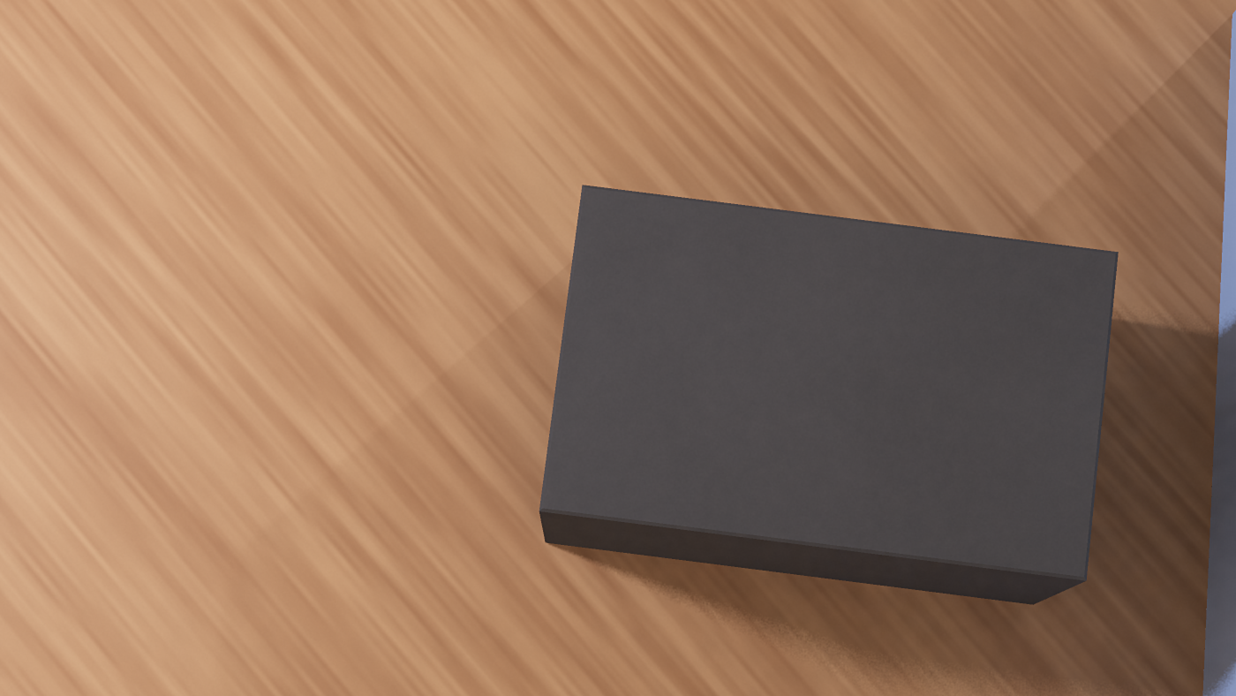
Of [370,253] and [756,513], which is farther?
[370,253]

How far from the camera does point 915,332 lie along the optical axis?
0.674 metres

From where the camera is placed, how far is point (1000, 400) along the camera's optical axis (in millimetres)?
671

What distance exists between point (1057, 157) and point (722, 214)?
5.32 inches

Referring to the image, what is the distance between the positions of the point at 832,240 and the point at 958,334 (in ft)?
0.130

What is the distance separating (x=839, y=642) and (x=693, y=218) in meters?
0.139

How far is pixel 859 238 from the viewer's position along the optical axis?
2.224 feet

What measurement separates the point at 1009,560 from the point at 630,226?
0.126 metres

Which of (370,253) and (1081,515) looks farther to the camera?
(370,253)

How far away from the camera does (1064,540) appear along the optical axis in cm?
66.5

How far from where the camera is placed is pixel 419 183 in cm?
76.5

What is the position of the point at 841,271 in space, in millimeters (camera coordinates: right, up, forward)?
(56, 19, 676)

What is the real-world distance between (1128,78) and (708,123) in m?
0.122

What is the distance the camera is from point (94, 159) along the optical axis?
30.13 inches

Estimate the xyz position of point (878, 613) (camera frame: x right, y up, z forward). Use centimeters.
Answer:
(7.2, -7.4, 74.6)

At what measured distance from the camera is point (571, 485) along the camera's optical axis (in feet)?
2.187

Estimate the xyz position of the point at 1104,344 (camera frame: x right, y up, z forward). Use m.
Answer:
(0.122, 0.001, 0.674)

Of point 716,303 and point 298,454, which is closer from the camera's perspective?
point 716,303

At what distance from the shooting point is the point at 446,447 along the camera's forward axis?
75.2 cm

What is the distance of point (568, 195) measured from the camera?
765 mm

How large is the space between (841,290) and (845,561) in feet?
0.235
